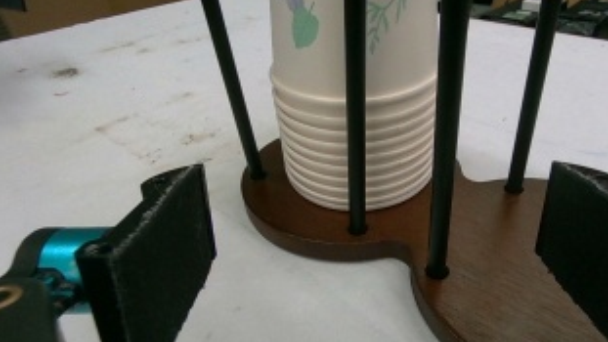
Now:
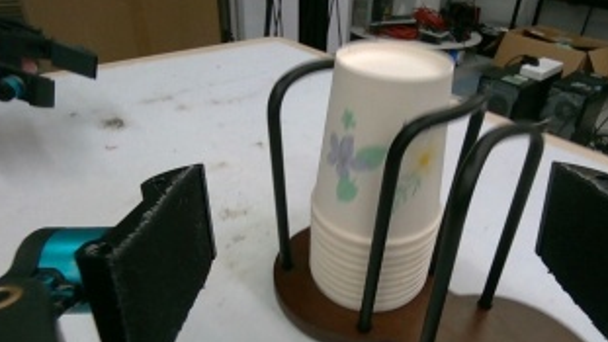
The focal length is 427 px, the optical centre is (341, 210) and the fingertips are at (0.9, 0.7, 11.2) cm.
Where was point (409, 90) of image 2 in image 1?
out of view
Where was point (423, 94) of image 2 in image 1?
out of view
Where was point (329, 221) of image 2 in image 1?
[290, 86]
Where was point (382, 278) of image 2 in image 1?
[369, 158]
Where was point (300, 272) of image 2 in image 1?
[274, 180]
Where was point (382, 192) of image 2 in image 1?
[346, 15]
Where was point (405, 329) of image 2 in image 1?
[412, 225]
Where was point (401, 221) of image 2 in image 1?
[385, 68]
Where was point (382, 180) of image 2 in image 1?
out of view
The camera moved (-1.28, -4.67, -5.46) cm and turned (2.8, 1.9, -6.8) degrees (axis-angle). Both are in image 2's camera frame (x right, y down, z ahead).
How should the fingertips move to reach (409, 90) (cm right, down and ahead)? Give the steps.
In image 1: out of view, so can't triangulate
Depth by eye ≈ 16.9 cm
Right of the camera = (x − centre x) × depth / focal length = (409 − 341) × 16.9 / 427 = 2.7 cm
Down from the camera = (y − centre y) × depth / focal length = (90 − 210) × 16.9 / 427 = -4.7 cm
Offset = (right, down, depth) − fingertips = (2.7, -4.7, 16.9) − (0.9, 0.7, 11.2) = (1.8, -5.4, 5.7) cm
If I closed now, would that point be between the fingertips? no
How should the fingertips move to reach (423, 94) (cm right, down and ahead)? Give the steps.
In image 1: out of view, so can't triangulate
Depth by eye ≈ 17.2 cm
Right of the camera = (x − centre x) × depth / focal length = (423 − 341) × 17.2 / 427 = 3.3 cm
Down from the camera = (y − centre y) × depth / focal length = (94 − 210) × 17.2 / 427 = -4.7 cm
Offset = (right, down, depth) − fingertips = (3.3, -4.7, 17.2) − (0.9, 0.7, 11.2) = (2.4, -5.4, 6.0) cm
If I closed now, would that point be between the fingertips? no
